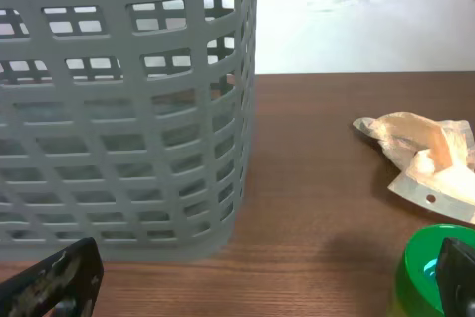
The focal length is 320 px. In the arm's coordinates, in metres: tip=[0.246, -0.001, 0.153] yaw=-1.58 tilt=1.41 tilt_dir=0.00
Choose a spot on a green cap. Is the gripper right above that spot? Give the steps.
Green cap: at (415, 288)
Spot straight below the gripper: below the image
Offset right in the image ≈ 0.073 m
Offset up in the image ≈ 0.038 m
Image right, in the arm's axes = (cos(yaw), sin(yaw)) = (cos(-1.58), sin(-1.58)) = (-0.009, -1.000)
Image up, in the arm's axes = (-sin(yaw), cos(yaw)) = (1.000, -0.009)
Move = offset right · image right + offset up · image up = 0.073 · (-0.009, -1.000) + 0.038 · (1.000, -0.009) = (0.037, -0.073) m
Goal = tip + move = (0.246, -0.001) + (0.037, -0.073) = (0.283, -0.074) m
Length of the move = √(0.037² + (-0.073)²) = 0.082 m
Lined up (within 0.02 m)? 0.082 ≥ 0.02, so no
